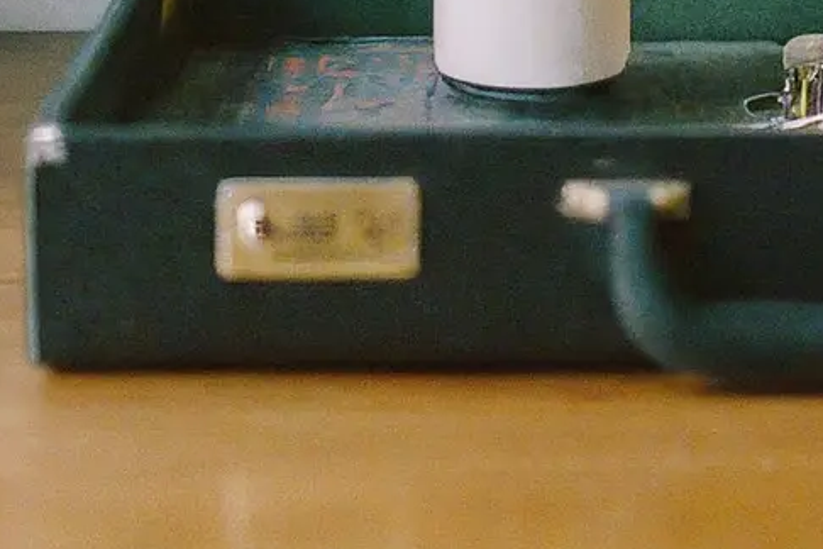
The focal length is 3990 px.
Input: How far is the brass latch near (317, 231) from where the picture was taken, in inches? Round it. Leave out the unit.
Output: 45
